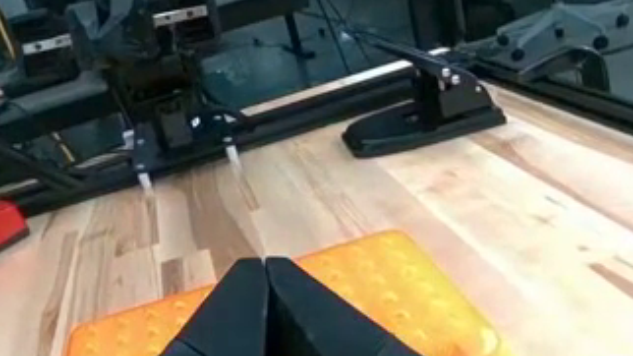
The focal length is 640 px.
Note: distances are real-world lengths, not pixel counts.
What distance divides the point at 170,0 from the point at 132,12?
44mm

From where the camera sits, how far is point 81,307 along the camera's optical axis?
488mm

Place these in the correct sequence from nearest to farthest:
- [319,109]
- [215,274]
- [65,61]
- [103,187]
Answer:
[215,274] < [65,61] < [103,187] < [319,109]

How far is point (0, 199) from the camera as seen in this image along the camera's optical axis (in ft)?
2.387

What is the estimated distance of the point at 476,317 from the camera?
297 millimetres

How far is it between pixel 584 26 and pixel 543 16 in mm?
215

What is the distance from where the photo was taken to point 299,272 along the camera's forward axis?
99mm

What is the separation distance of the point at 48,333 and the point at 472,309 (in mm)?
323

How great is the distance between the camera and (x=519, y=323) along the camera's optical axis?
0.383 metres

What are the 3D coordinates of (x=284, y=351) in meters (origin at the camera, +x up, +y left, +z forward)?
(-0.023, 0.005, 0.085)

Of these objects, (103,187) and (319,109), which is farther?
(319,109)

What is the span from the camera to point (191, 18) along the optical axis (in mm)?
580

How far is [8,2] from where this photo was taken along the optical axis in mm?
3356

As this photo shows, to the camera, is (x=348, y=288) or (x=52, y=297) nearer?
(x=348, y=288)

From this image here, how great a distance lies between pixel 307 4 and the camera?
1.114m

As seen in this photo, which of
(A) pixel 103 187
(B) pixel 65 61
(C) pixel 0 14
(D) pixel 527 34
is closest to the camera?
(B) pixel 65 61

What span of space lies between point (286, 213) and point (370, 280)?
247 mm

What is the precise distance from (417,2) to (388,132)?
2299mm

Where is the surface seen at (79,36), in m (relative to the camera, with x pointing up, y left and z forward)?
(0.128, 0.212, 0.544)

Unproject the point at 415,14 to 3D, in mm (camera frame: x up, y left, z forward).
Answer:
(704, -413, 2846)

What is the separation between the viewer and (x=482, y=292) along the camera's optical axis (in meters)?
0.415

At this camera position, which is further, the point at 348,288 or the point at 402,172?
the point at 402,172

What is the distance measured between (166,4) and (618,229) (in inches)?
15.62
